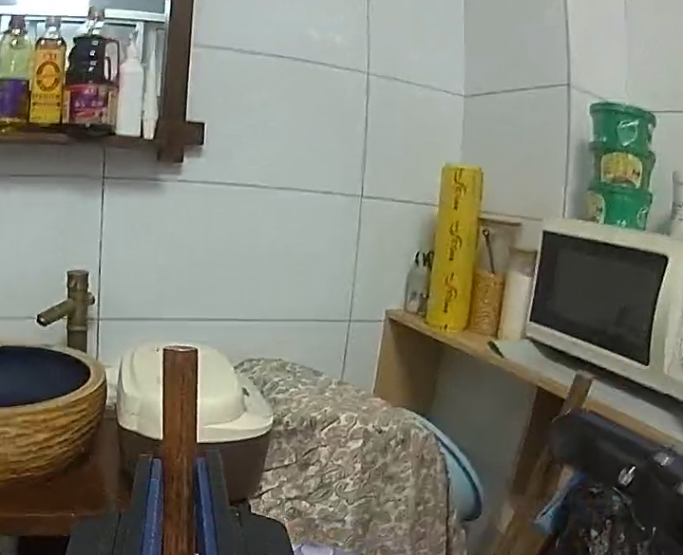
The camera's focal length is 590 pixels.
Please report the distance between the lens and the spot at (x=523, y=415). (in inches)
49.2 in
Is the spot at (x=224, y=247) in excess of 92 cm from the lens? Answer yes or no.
yes
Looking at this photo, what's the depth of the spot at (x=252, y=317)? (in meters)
1.296 m
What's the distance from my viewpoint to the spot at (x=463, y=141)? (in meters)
1.488 m
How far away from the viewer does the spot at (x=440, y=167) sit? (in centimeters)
147.0 cm
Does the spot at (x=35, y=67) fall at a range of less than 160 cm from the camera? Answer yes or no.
yes
